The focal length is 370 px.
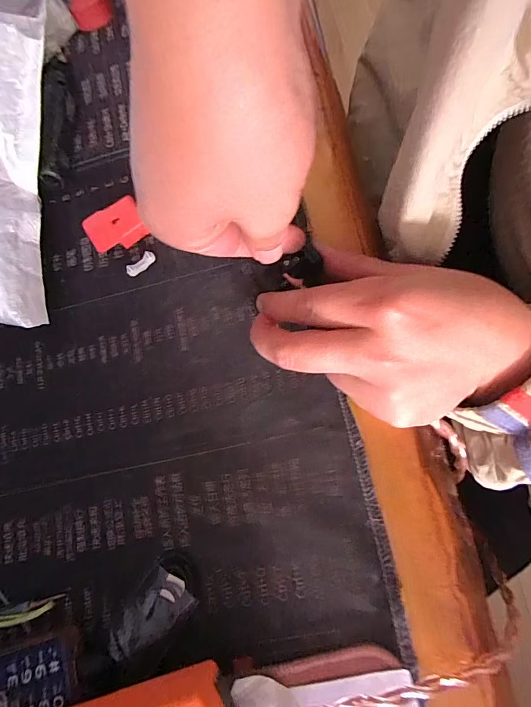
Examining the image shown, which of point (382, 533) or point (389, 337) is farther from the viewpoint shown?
point (382, 533)

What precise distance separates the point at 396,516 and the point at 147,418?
0.520 feet

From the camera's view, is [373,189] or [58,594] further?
[373,189]

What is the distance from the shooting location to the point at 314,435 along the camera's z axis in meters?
0.213

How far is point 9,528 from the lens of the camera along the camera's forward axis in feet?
0.741

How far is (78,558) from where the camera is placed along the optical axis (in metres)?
0.211

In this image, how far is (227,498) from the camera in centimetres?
21.0

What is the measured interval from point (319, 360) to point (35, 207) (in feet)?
0.726

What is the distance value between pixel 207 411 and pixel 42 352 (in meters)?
0.125

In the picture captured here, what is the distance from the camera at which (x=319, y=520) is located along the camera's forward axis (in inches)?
7.87

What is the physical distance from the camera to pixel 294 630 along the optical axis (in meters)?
0.184

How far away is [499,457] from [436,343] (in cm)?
8.7

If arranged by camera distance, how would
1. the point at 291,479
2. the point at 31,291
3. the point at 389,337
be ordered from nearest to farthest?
the point at 389,337 → the point at 291,479 → the point at 31,291

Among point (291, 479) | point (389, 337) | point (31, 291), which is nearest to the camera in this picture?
point (389, 337)

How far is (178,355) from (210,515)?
0.100m

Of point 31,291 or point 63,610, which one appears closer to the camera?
point 63,610

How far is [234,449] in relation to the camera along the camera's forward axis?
0.715 ft

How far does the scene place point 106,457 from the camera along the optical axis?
0.227 meters

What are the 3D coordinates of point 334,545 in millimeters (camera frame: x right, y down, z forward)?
(39, 108, 196)

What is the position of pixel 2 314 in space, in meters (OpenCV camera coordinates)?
(-0.162, -0.022, 0.235)

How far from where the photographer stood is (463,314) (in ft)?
0.565

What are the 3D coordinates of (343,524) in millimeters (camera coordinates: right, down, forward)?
(44, 97, 198)

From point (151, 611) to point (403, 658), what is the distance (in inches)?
5.30
